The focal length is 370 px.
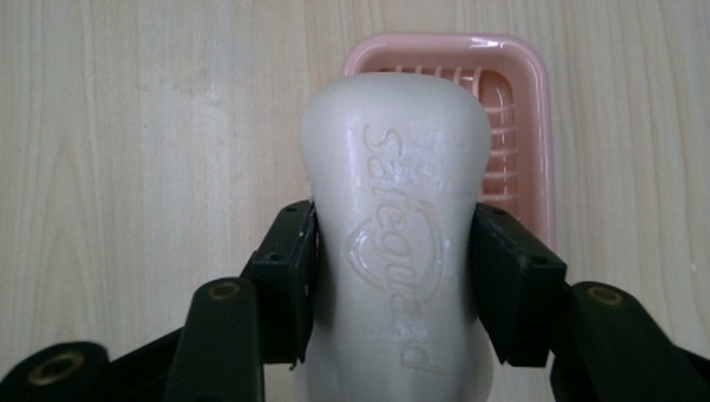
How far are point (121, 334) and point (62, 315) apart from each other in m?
0.029

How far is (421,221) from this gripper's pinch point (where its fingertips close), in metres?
0.042

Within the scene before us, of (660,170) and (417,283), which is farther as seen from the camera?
(660,170)

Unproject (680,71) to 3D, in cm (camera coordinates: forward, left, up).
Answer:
(18.4, -16.6, 6.6)

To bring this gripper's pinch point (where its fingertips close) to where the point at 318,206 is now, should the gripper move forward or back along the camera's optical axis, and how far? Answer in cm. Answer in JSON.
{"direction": "back", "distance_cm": 3.4}

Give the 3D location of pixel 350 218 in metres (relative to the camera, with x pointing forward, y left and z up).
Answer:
(0.072, 0.001, -0.004)

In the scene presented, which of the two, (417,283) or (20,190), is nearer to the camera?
(417,283)

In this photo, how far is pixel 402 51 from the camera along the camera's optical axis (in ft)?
0.481

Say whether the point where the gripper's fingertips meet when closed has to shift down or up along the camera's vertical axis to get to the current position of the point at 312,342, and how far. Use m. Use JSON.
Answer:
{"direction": "down", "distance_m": 0.024}

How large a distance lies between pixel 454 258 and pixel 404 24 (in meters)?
0.150

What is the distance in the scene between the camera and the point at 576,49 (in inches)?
7.24

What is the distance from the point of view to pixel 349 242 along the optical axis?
71mm

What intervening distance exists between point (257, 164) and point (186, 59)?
0.065m

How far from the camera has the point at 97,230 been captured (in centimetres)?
17.2

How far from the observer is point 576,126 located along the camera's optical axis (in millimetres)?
181

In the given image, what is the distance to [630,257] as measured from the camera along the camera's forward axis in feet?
0.578

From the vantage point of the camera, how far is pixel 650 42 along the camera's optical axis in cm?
18.5

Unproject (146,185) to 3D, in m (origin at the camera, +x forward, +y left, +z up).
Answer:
(0.175, 0.100, 0.007)

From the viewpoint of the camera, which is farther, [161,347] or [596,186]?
[596,186]

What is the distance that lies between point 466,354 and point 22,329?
20.2 cm

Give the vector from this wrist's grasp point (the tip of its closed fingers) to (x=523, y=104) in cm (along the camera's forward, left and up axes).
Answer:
(4.0, -6.2, 4.7)

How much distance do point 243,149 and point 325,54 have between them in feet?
0.205

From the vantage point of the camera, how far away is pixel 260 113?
0.178 meters

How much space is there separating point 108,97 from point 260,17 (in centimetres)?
8.5

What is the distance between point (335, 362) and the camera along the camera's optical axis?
7.1 centimetres
